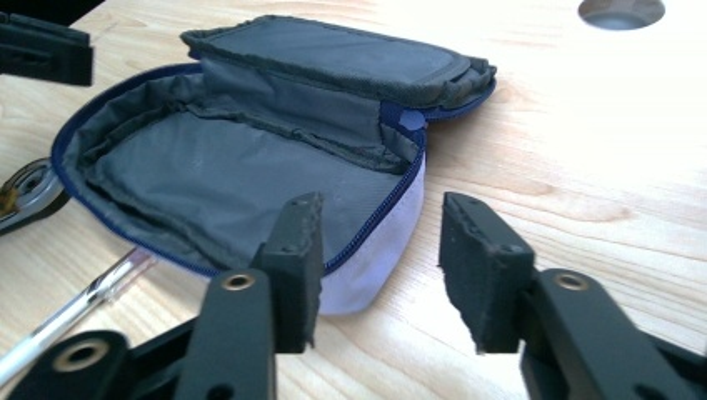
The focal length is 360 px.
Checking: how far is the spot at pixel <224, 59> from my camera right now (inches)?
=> 9.4
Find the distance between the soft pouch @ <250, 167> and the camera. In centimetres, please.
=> 22.5
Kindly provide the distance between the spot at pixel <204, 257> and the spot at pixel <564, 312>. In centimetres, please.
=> 17.1
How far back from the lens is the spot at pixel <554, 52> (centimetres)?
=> 23.6
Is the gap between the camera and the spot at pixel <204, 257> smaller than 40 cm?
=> Yep
